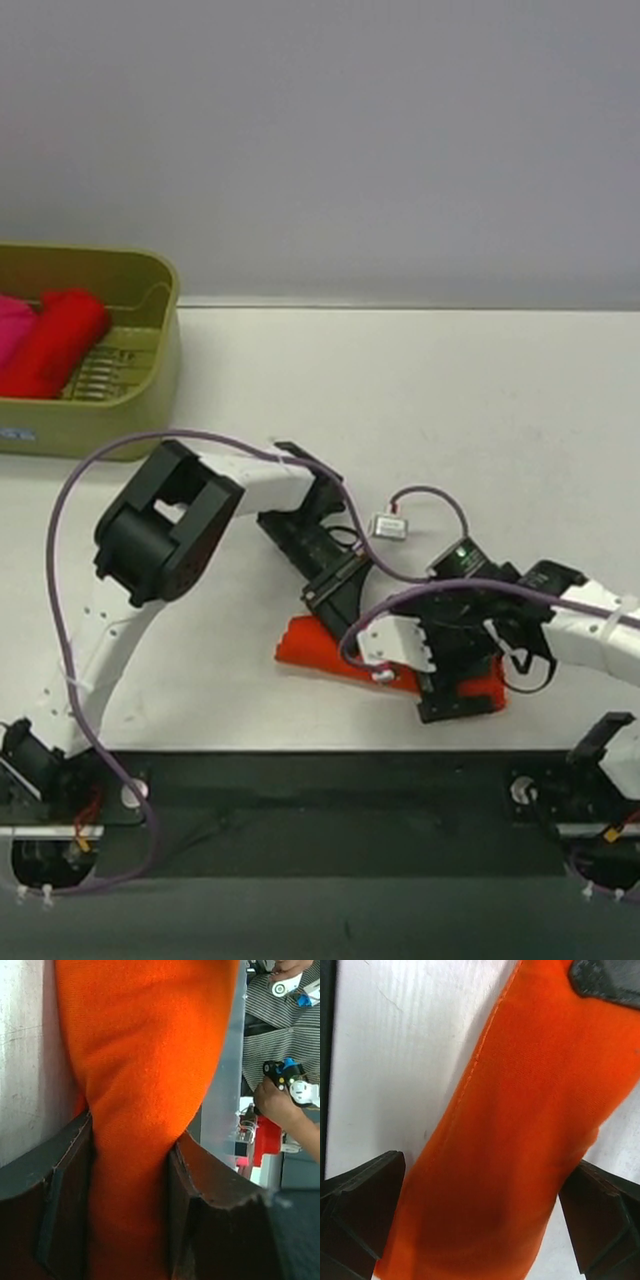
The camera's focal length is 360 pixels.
How far left/right must the TCP travel to sit in line with the orange-red t-shirt at <135, 1037>? A rough figure will do. Reply in plain English. Answer: Estimate: 3 millimetres right.
